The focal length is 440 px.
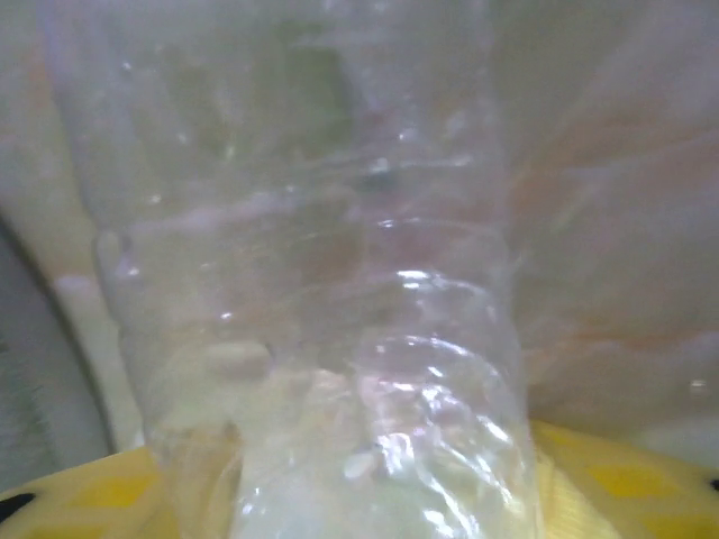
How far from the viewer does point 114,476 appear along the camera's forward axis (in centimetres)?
7.1

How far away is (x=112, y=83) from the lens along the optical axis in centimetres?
10.2

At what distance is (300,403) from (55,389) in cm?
8.9

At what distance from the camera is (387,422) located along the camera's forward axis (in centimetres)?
9.8

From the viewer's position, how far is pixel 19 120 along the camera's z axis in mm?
118

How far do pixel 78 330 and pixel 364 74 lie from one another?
11.8 cm

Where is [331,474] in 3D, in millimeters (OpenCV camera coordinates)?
(-7, 50, 106)

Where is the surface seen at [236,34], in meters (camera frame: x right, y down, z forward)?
(-0.025, -0.047, 0.087)

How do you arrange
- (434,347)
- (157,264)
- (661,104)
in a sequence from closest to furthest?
(661,104) < (434,347) < (157,264)

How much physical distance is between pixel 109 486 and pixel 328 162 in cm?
6.9

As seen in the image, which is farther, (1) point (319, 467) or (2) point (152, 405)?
(2) point (152, 405)

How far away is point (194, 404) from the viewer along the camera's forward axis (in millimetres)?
118

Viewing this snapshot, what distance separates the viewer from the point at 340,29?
0.260ft

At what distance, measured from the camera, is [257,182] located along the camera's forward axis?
0.096 meters

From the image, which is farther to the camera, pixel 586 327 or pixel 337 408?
pixel 337 408

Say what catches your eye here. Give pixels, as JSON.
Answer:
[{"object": "clear bottle", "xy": [337, 292]}]

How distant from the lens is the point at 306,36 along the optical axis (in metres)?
0.082

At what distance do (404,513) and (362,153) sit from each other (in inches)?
3.27
